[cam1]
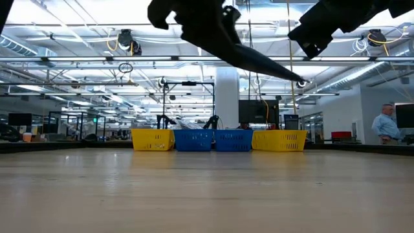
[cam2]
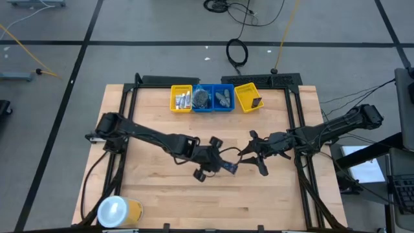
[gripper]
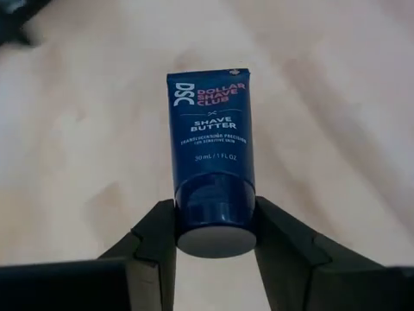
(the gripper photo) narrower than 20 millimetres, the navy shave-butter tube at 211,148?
no
